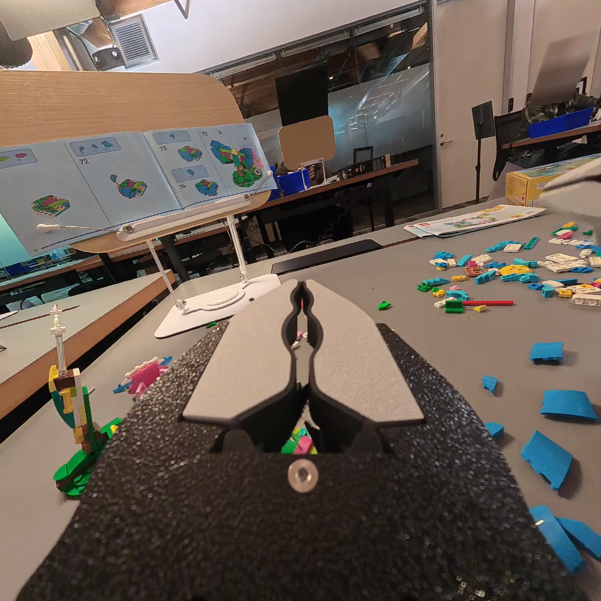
Find the depth of pixel (202, 213). In m, please.

Roughly 0.399 metres.

Let me know the depth of pixel (437, 239). In m, please.

Roughly 0.503 metres.

how much farther is pixel (350, 232) compared to pixel (341, 319)
In m, please.

Roughly 1.750 metres.

Compare the depth of pixel (315, 252) and pixel (425, 364); which is closer to the camera?

Pixel (425, 364).

Under 0.6 metres from the camera, pixel (282, 132)?

Nope.

how far apart pixel (437, 239) and pixel (425, 364)
In m, please.

Roughly 0.505 metres.

